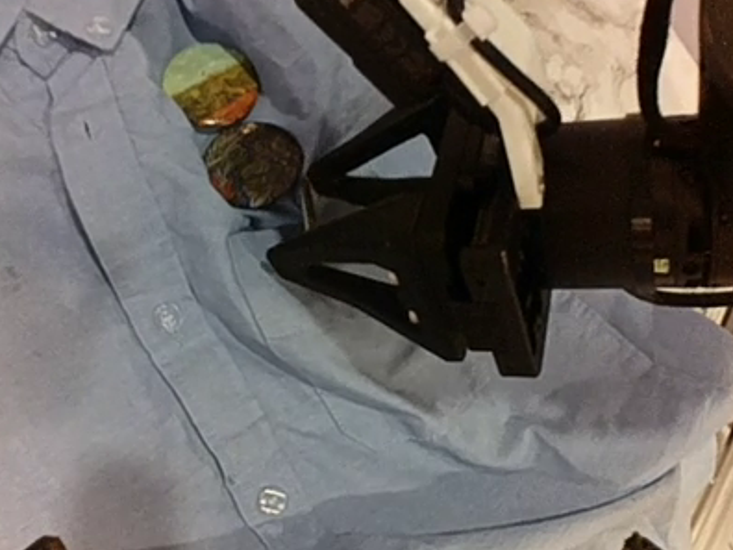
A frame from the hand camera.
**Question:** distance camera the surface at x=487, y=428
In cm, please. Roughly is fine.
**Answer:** 29 centimeters

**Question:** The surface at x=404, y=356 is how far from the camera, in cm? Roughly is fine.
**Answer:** 28 centimeters

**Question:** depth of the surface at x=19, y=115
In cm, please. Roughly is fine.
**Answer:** 24 centimeters

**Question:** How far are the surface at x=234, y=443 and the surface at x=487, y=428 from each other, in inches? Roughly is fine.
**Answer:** 5 inches

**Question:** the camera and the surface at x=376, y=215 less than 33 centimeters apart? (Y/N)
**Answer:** Y

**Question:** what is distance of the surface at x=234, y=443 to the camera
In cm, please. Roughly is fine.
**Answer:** 24 centimeters

